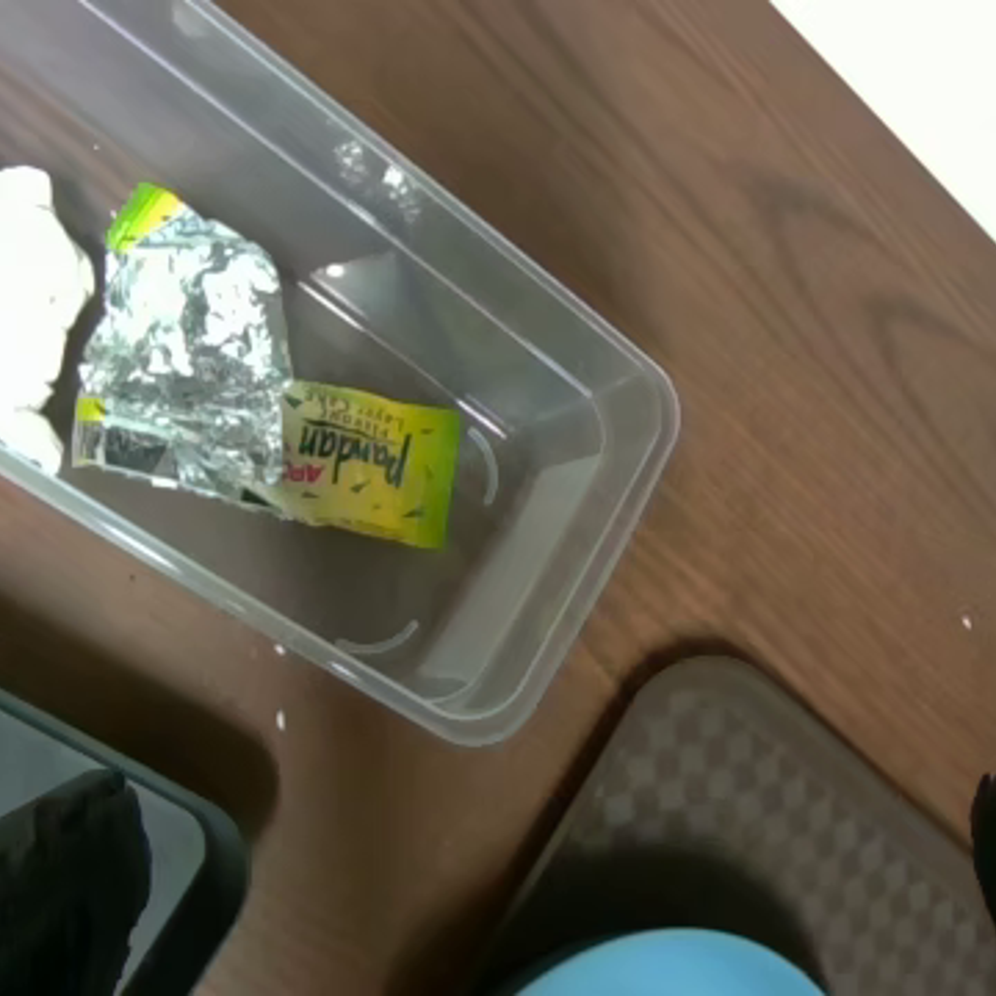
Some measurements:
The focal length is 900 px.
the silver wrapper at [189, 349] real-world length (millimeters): 88
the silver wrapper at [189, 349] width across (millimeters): 63
